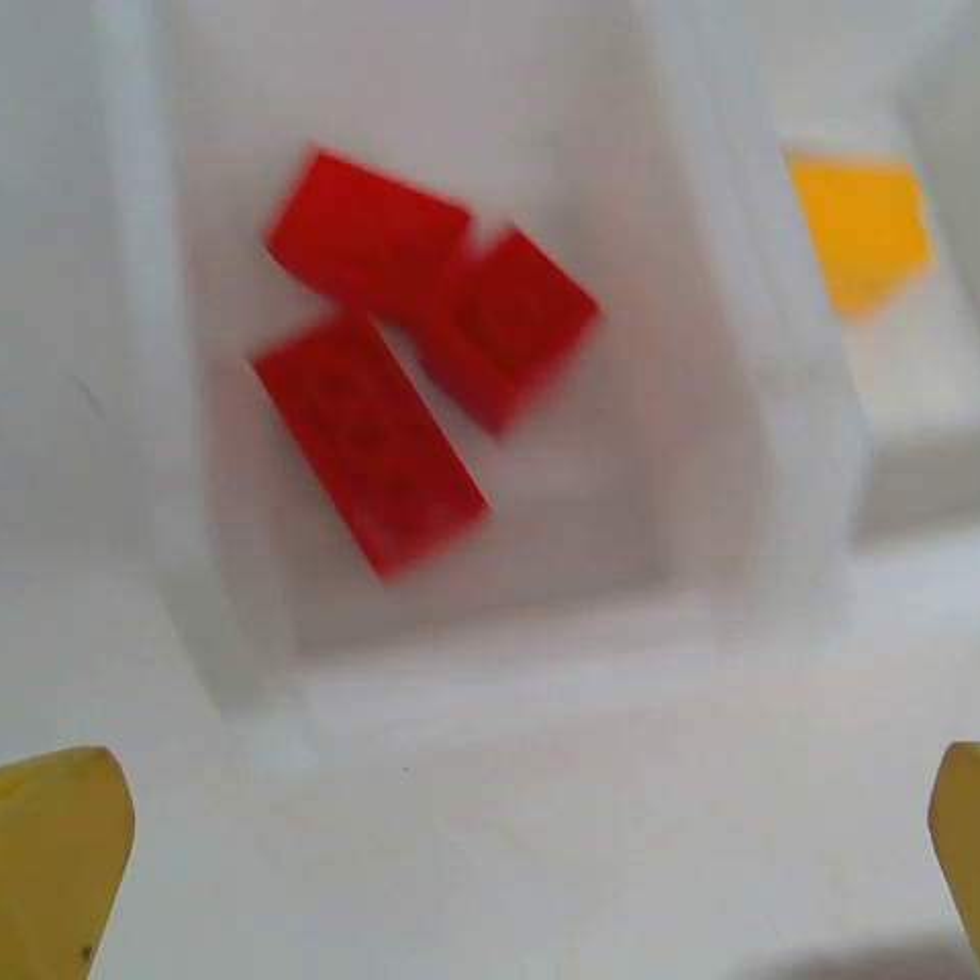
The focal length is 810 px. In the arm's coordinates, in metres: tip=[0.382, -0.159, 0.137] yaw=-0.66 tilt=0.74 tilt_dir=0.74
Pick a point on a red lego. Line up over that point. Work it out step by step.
Red lego: pixel (399, 484)
Going straight down, the gripper lands at: (460, 750)
Gap right in the image ≈ -0.017 m
Gap up in the image ≈ 0.063 m
Image right, in the arm's axes = (cos(yaw), sin(yaw)) = (cos(-0.66), sin(-0.66)) = (0.790, -0.613)
Image up, in the arm's axes = (-sin(yaw), cos(yaw)) = (0.613, 0.790)
Move = gap right × image right + gap up × image up = -0.017 × (0.790, -0.613) + 0.063 × (0.613, 0.790) = (0.025, 0.060) m
New position = tip + move = (0.382, -0.159) + (0.025, 0.060) = (0.407, -0.099) m
Distance to move = √(0.025² + 0.060²) = 0.065 m
Lined up before the move (within 0.02 m)? 0.065 ≥ 0.02, so no
